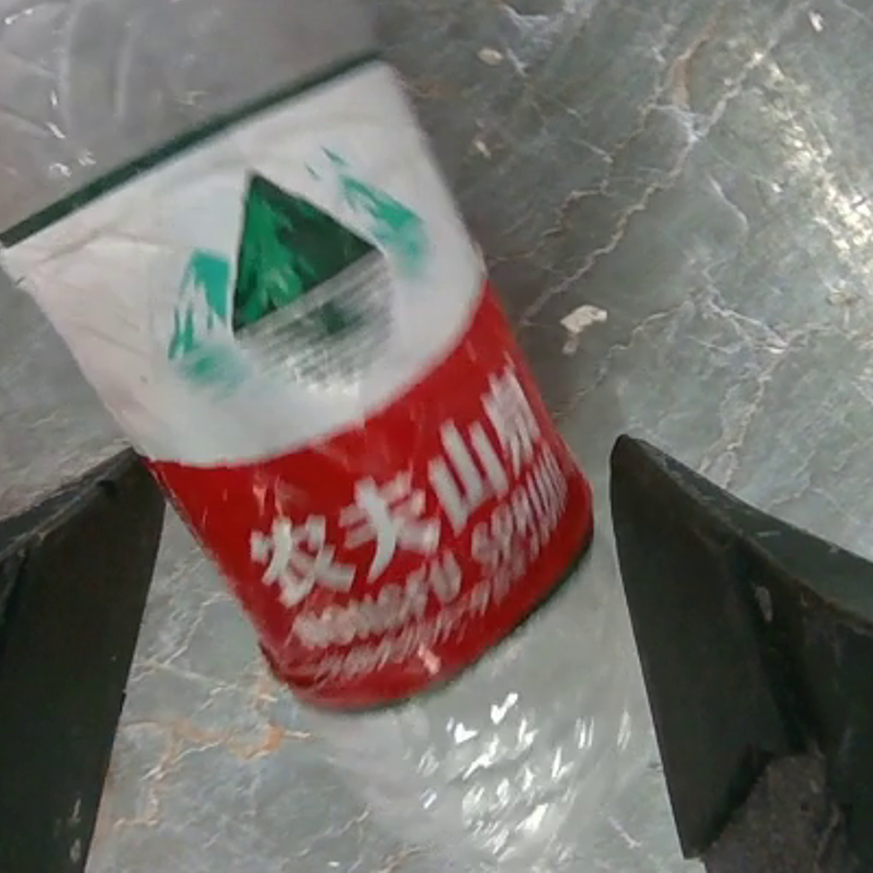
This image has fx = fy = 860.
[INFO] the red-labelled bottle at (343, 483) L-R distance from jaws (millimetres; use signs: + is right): -5
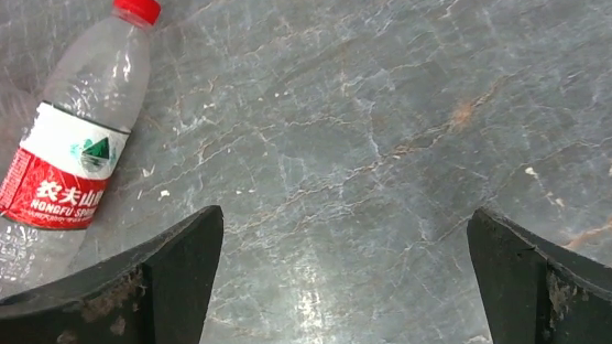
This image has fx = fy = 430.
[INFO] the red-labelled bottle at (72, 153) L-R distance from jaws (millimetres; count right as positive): -190
